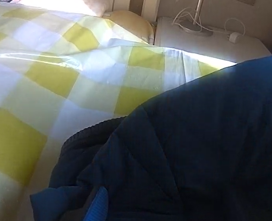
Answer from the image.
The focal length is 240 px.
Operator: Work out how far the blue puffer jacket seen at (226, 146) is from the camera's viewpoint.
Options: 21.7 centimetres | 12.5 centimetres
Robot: 12.5 centimetres
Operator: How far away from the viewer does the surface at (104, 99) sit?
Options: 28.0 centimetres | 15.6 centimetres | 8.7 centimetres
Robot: 28.0 centimetres
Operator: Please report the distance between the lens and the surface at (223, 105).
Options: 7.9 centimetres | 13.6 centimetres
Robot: 13.6 centimetres
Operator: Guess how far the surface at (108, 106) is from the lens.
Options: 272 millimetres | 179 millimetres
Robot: 272 millimetres
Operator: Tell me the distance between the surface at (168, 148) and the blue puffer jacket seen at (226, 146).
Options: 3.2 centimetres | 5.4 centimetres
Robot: 3.2 centimetres
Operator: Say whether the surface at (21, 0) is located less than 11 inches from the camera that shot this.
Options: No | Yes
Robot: No
